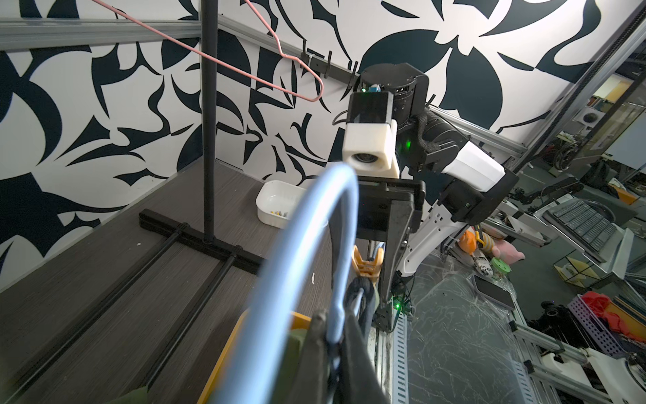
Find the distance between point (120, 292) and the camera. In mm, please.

Depth: 492 millimeters.

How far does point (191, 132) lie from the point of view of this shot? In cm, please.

Maybe 79 centimeters.

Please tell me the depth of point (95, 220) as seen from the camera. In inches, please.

Somewhere near 24 inches.

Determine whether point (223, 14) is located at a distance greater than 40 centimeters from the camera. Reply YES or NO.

YES

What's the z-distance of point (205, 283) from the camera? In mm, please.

About 572 millimeters.

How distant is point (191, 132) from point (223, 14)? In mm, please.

approx 357 millimeters

